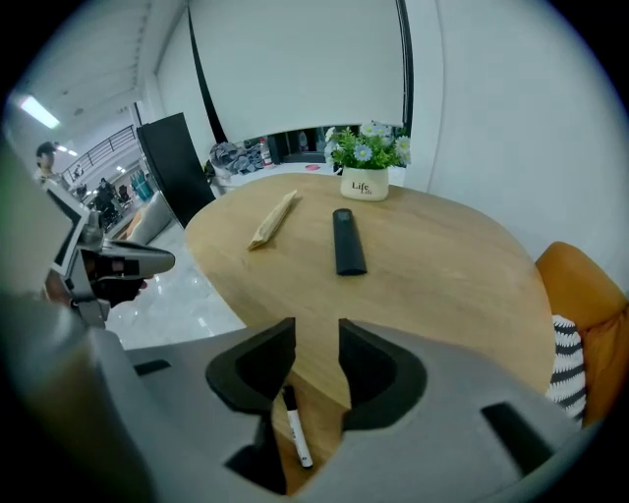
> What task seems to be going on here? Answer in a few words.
Picking up objects from a table
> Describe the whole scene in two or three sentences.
A gripper with black jaws is held over a rounded wooden table in a bright indoor space. On the table are a white pot of flowers, a long black object, a slim beige item and a white and black marker. An orange seat with a striped black and white cushion is on the right, and a person stands in the background on the left.
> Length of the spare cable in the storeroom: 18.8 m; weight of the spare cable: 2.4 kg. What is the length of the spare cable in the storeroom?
The spare cable in the storeroom is 18.8 m long.
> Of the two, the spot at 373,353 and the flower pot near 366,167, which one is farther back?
the flower pot near 366,167
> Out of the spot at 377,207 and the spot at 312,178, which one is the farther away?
the spot at 312,178
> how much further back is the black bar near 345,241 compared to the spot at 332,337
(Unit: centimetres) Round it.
9 cm
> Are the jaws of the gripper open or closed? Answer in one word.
Open
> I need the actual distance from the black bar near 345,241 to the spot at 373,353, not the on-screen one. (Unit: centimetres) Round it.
18 cm
